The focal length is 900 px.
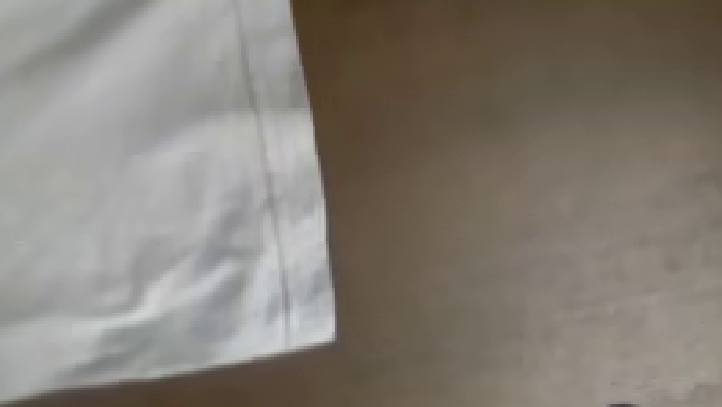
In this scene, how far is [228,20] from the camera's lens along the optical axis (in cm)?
32.5

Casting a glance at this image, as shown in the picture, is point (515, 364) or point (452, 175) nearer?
point (452, 175)

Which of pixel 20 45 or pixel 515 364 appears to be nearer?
pixel 20 45

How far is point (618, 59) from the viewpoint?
36.3cm

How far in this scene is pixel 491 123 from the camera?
0.360m

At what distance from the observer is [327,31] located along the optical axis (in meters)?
0.335

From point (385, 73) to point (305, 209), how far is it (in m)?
0.061

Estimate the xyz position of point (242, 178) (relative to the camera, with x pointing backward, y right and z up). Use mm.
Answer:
(-346, -46, 9)

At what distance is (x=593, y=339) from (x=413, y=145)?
11.4 centimetres

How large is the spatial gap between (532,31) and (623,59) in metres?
0.037

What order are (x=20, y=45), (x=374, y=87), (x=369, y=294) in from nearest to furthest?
(x=20, y=45)
(x=374, y=87)
(x=369, y=294)

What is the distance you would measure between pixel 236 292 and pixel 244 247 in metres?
0.019

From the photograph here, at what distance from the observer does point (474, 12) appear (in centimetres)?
34.4

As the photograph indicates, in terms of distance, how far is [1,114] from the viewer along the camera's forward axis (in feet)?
1.042

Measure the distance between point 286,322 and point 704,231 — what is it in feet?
0.553

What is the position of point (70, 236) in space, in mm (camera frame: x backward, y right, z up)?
(-339, -113, -14)

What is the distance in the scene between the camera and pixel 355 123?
349mm

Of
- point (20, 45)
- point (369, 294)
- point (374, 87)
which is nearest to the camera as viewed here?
point (20, 45)

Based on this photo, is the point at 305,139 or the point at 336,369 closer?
the point at 305,139

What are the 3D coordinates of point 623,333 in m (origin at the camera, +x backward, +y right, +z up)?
(-0.403, 0.103, -0.051)

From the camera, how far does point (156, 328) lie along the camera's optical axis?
0.359 m

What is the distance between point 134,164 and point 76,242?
0.129 ft

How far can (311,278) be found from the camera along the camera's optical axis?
366mm
